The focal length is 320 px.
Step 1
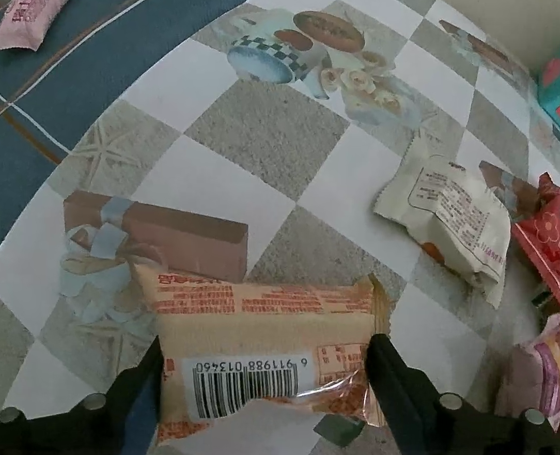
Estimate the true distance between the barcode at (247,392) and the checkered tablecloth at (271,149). It's about 11.0 centimetres.
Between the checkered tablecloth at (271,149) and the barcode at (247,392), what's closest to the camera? The barcode is closer to the camera.
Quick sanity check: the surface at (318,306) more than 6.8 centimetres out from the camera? Yep
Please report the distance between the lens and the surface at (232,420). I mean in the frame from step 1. About 11.2 centimetres.
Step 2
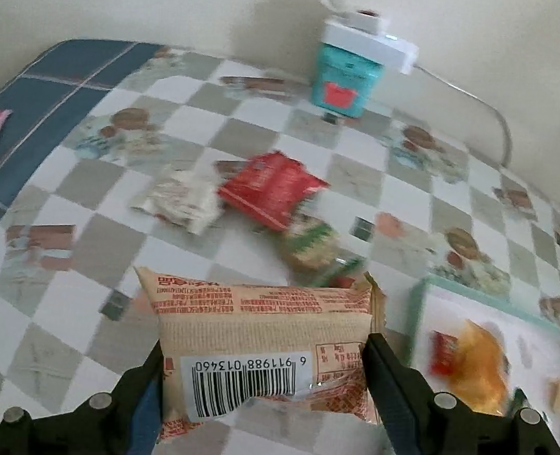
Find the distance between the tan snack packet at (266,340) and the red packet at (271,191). My estimate is 19.3 centimetres.
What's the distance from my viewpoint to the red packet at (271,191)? Roughly 27.2 centimetres.
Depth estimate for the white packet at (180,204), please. 27.2 centimetres from the camera.
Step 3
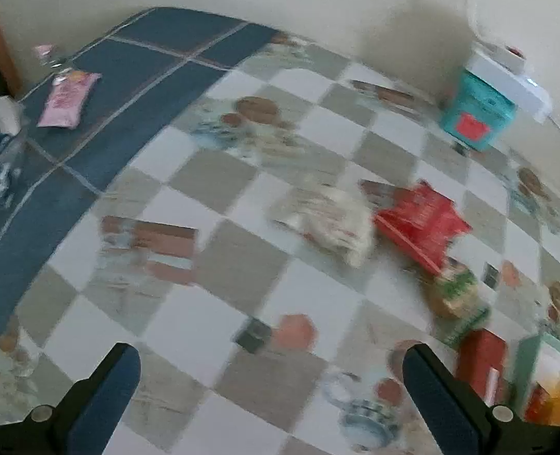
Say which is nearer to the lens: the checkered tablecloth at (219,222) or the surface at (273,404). The surface at (273,404) is the nearer one.
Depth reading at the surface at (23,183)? The camera is 25.7 centimetres from the surface at (23,183).
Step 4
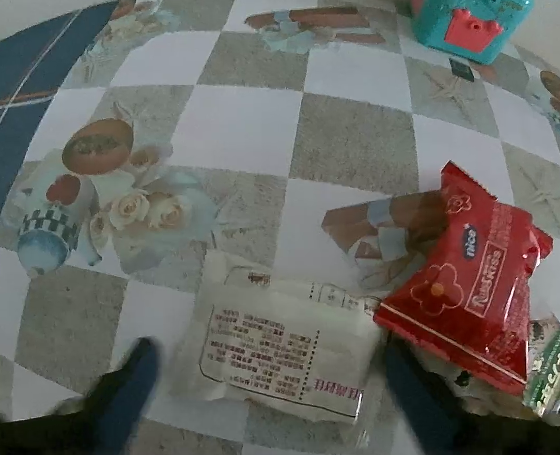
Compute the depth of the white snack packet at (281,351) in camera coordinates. Depth: 10.7 centimetres.
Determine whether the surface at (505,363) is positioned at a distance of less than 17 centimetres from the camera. Yep
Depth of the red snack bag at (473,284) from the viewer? 9.7 centimetres from the camera.
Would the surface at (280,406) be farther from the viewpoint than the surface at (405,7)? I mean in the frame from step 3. Nope
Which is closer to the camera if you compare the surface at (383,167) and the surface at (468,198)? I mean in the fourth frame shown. The surface at (468,198), by the look of it.
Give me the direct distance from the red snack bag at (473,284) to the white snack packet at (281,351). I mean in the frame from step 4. It comes to 7.3 centimetres.
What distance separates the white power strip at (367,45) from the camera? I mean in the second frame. About 32.3 centimetres.
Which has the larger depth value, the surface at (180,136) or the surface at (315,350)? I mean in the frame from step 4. The more distant is the surface at (180,136).
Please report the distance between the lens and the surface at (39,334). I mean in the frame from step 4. Roughly 12.2 centimetres from the viewpoint.
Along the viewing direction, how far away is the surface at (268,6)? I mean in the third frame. It's about 40.6 centimetres away.
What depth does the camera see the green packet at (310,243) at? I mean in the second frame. 26.9 centimetres, roughly.
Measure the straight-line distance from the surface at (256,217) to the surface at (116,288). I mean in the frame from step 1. About 6.9 centimetres apart.
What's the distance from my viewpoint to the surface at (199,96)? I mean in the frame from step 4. Its depth is about 17.2 centimetres.
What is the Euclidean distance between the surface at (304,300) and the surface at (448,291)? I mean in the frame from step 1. I get 9.0 centimetres.
